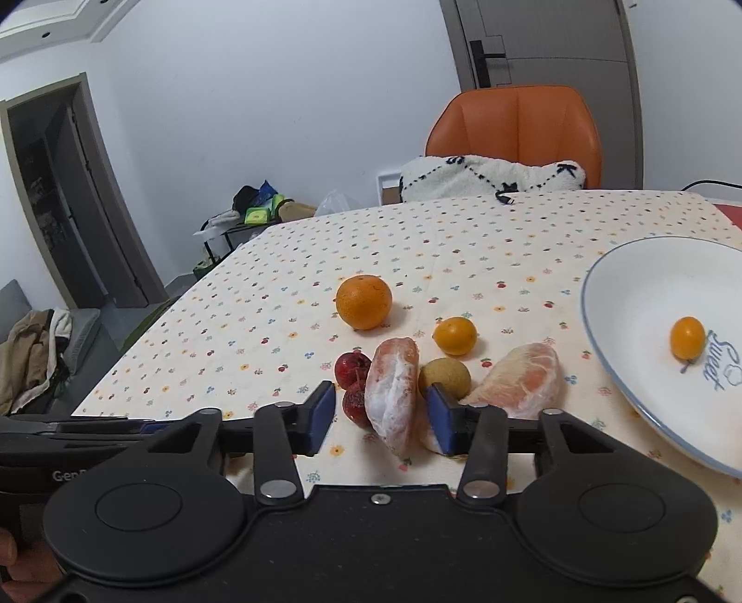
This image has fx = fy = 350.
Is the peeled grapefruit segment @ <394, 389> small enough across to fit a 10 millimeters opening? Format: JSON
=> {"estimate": false}
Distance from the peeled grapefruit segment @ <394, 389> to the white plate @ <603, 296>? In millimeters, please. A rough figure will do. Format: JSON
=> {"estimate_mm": 135}
